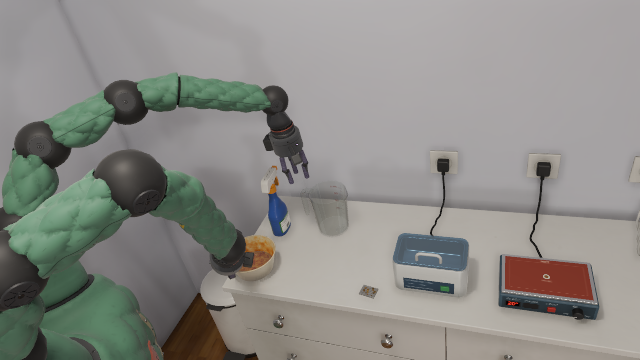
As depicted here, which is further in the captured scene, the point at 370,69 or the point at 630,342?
the point at 370,69

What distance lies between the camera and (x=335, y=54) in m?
1.310

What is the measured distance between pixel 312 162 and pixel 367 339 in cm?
61.6

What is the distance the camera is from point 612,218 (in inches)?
52.82

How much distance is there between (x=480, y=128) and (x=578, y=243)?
419mm

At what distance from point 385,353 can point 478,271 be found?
1.179 ft

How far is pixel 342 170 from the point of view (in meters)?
1.557

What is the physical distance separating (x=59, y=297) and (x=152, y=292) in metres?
1.113

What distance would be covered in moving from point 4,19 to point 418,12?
121.6cm

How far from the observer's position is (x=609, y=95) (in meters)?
1.141

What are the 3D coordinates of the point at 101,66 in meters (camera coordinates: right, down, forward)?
(-0.789, -0.410, 1.623)

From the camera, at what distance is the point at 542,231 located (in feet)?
4.316

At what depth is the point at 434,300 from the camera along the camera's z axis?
118.1 cm

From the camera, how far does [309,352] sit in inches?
56.54

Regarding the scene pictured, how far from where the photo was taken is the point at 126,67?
1589 millimetres

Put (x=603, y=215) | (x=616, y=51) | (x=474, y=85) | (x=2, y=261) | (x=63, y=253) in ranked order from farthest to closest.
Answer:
1. (x=603, y=215)
2. (x=474, y=85)
3. (x=616, y=51)
4. (x=63, y=253)
5. (x=2, y=261)

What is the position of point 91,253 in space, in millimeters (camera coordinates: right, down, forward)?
(-860, 277, 1692)

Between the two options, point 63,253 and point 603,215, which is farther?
point 603,215

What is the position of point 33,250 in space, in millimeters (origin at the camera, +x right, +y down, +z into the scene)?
(-366, 90, 573)

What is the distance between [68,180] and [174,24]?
0.671m

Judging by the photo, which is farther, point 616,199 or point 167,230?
point 167,230

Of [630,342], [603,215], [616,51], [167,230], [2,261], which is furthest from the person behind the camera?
[167,230]

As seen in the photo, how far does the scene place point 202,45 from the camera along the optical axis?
1.435m
